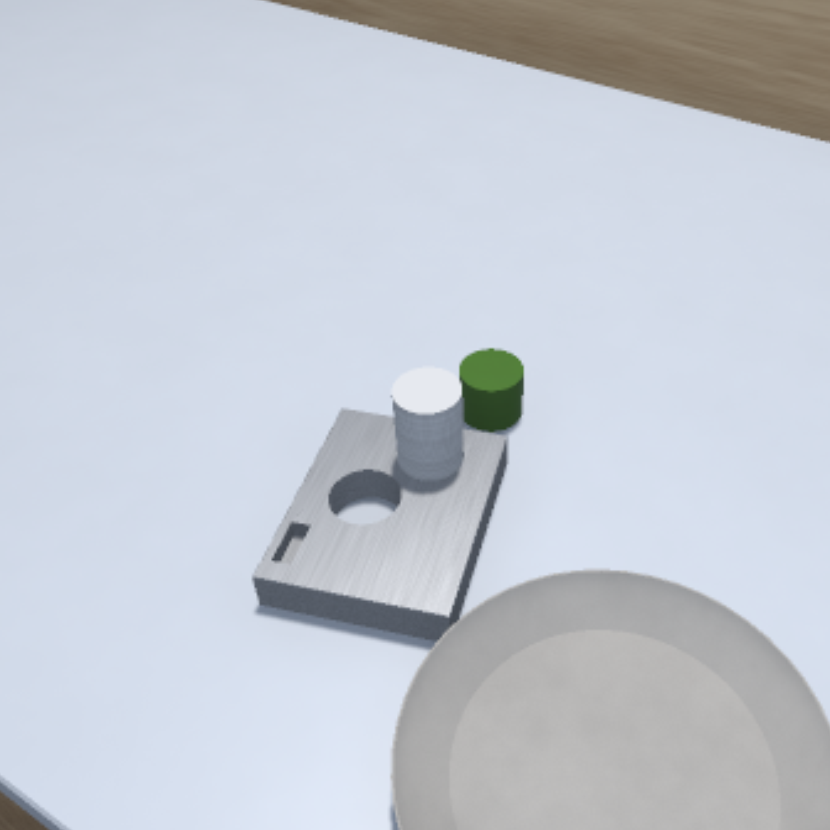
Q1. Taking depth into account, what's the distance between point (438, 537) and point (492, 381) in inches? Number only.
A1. 5

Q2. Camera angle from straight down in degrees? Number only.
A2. 47

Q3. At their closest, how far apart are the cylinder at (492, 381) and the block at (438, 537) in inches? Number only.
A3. 1

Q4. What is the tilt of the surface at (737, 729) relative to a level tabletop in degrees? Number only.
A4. 0

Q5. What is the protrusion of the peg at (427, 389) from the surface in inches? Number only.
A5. 2

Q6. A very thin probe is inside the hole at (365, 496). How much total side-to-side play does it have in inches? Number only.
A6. 2

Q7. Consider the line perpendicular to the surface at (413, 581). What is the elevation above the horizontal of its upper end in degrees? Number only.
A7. 90

